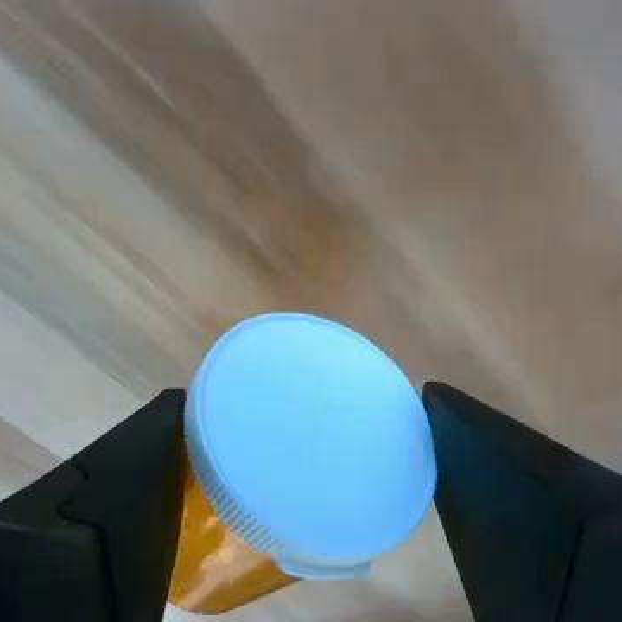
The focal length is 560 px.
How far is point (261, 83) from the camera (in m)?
0.113
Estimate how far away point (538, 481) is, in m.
0.068
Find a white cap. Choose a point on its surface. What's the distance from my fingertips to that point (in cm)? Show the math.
Where the fingertips would meet: at (301, 414), depth ~ 11.0 cm
White cap: at (306, 420), depth ~ 9.3 cm
Ahead = object depth - fingertip depth = 9.3 - 11.0 = -1.7 cm
Right of the fingertips ~ -0.1 cm
Down from the fingertips ~ -0.2 cm
Distance = sqrt(ahead**2 + right**2 + down**2) = sqrt((-1.7)**2 + (-0.1)**2 + (-0.2)**2) = 1.7 cm
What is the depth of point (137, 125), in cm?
12.0
